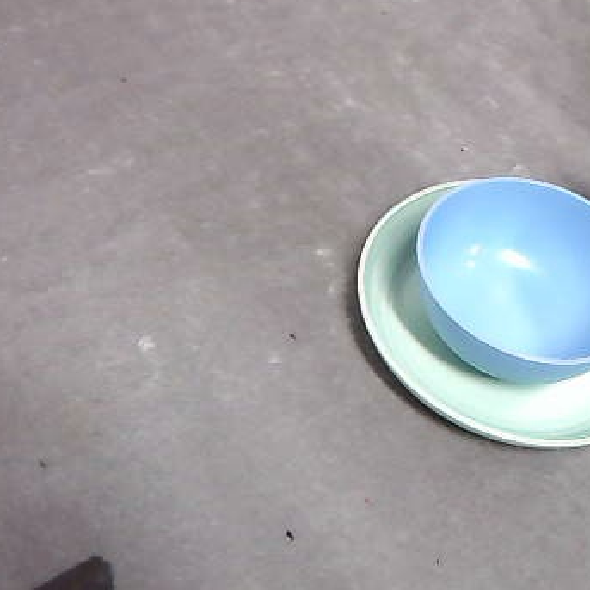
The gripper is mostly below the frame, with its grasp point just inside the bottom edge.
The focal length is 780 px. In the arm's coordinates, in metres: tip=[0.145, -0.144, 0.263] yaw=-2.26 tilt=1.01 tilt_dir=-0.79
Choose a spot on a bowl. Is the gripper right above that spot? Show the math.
Bowl: pixel (532, 276)
Going straight down, the gripper lands: below the image
Gap right in the image ≈ 0.116 m
Gap up in the image ≈ 0.304 m
Image right, in the arm's axes = (cos(yaw), sin(yaw)) = (cos(-2.26), sin(-2.26)) = (-0.636, -0.772)
Image up, in the arm's axes = (-sin(yaw), cos(yaw)) = (0.772, -0.636)
Move = gap right * image right + gap up * image up = 0.116 * (-0.636, -0.772) + 0.304 * (0.772, -0.636) = (0.161, -0.283) m
Goal = tip + move = (0.145, -0.144) + (0.161, -0.283) = (0.306, -0.427) m
Distance to move = sqrt(0.161^2 + (-0.283)^2) = 0.326 m
Lined up (within 0.02 m)? 0.326 >= 0.02, so no
